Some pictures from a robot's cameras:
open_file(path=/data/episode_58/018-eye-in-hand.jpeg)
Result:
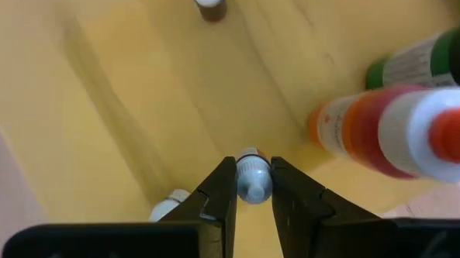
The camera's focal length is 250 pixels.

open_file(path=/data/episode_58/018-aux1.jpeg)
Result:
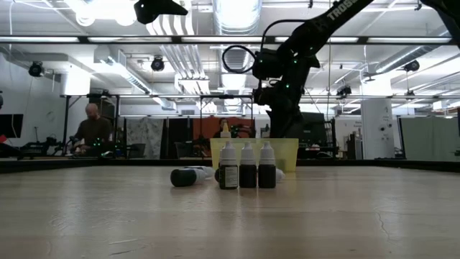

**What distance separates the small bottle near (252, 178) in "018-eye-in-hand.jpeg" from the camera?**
94 millimetres, roughly.

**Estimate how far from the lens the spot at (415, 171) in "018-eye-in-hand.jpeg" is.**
It's roughly 75 millimetres from the lens.

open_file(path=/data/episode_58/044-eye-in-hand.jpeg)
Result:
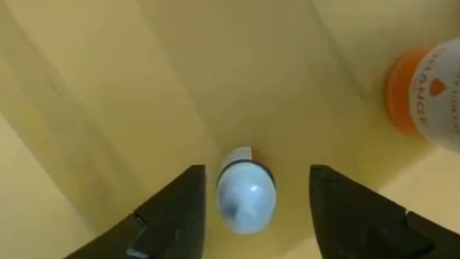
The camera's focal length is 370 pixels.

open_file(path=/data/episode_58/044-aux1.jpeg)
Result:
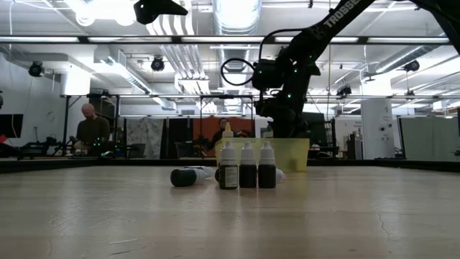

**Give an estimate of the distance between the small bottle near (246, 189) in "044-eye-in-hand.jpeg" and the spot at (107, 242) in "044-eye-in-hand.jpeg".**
I get 45 millimetres.

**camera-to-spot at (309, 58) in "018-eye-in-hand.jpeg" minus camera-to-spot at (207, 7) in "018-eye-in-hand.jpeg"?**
28 millimetres more distance.

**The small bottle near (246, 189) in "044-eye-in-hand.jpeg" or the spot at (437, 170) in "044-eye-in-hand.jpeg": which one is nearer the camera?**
The small bottle near (246, 189) in "044-eye-in-hand.jpeg", it seems.

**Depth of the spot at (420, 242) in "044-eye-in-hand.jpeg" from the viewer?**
It's roughly 65 millimetres from the lens.

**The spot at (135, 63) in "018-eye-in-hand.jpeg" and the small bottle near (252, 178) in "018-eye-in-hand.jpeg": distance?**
That's roughly 124 millimetres.

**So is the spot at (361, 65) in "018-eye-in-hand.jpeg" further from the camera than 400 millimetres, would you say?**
No.

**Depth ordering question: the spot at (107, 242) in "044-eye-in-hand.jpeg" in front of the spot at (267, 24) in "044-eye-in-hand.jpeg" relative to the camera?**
Yes.

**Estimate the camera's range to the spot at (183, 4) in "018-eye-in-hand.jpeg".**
I'd estimate 169 millimetres.

